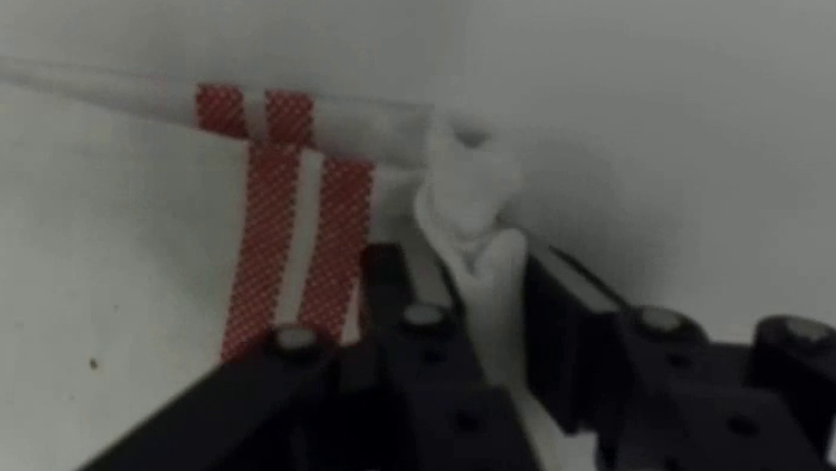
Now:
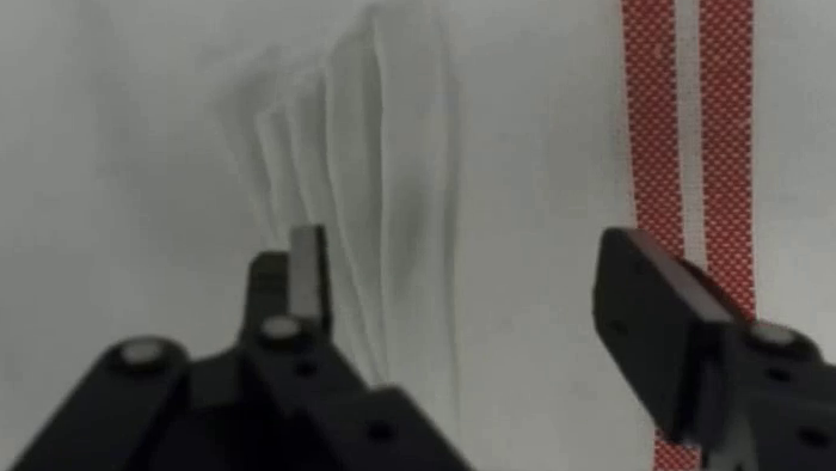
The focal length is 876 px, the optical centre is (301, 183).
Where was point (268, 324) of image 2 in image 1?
on the gripper
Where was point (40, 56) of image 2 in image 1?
out of view
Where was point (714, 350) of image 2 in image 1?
on the gripper
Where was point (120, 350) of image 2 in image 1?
on the gripper
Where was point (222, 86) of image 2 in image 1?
out of view
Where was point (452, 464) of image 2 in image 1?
on the gripper
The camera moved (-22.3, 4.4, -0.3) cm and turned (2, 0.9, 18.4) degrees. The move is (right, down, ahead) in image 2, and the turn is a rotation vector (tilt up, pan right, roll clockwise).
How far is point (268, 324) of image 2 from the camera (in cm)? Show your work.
In image 1: it moves with the camera, so can't triangulate
Depth by eye: about 12.6 cm
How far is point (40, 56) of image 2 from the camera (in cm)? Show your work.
In image 1: out of view, so can't triangulate
Depth by eye: about 24.7 cm
